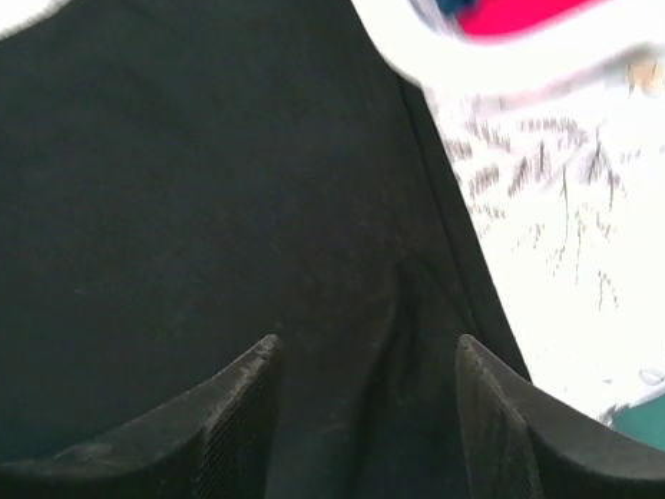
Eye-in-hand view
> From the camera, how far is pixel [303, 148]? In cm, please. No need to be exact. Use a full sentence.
The distance between the lens and pixel [303, 148] is 28 cm.
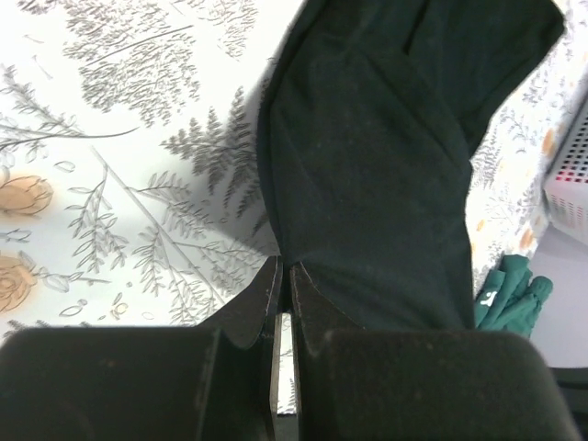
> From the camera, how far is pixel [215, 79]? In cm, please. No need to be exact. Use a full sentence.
The distance between the lens and pixel [215, 79] is 18 cm.
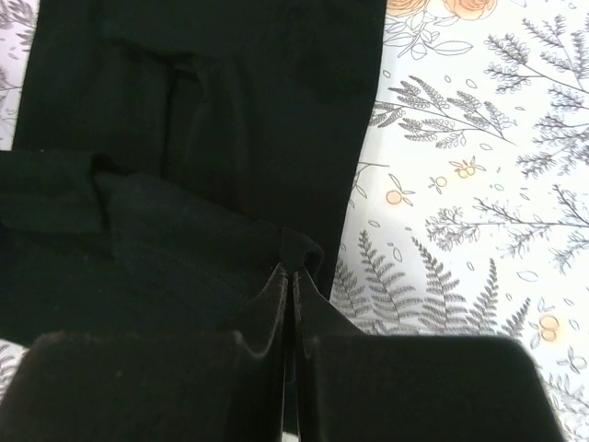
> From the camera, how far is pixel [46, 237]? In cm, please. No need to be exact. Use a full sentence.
The distance between the lens and pixel [46, 237] is 22 cm.
